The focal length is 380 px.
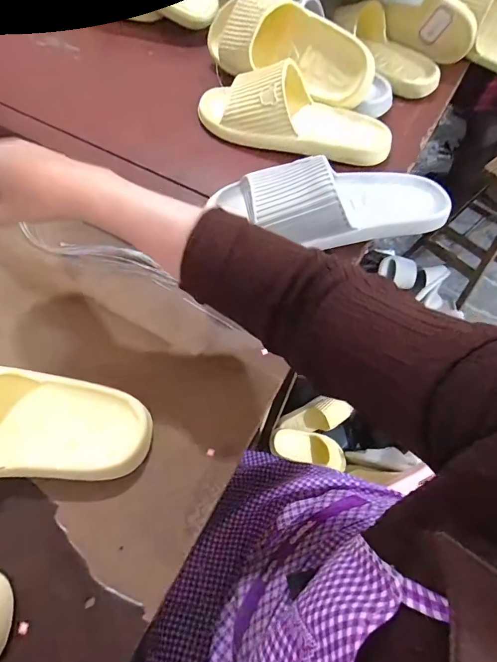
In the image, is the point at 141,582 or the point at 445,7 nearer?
the point at 141,582

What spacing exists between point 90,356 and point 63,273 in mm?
132

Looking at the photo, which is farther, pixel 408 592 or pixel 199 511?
pixel 199 511

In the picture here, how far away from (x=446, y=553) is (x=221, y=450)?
0.242 metres

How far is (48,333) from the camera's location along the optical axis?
0.421m

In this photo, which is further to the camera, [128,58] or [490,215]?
[490,215]

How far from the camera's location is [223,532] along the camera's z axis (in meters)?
0.524

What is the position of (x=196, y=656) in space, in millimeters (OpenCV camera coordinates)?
(-61, 388, 457)

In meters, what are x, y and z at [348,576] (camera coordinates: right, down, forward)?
(0.061, 0.149, 0.234)

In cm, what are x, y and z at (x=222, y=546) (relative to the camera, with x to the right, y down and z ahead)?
(-3.5, 29.3, 52.3)

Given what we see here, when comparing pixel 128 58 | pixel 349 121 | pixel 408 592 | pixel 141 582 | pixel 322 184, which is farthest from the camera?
pixel 128 58

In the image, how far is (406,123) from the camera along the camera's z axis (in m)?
0.548

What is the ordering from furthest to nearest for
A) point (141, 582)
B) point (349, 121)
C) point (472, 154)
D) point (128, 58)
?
point (472, 154) > point (128, 58) > point (349, 121) > point (141, 582)

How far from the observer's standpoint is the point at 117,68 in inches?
23.10

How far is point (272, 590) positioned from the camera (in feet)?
1.274

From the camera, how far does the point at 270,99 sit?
46.0 cm

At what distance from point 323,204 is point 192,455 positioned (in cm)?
27.1

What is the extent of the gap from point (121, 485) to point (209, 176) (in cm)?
35.0

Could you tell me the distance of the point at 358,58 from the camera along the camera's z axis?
1.594ft

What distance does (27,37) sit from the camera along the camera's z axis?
1.958ft

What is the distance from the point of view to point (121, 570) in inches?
12.60

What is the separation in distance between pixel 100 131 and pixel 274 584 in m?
0.589

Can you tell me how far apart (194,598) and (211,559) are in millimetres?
48
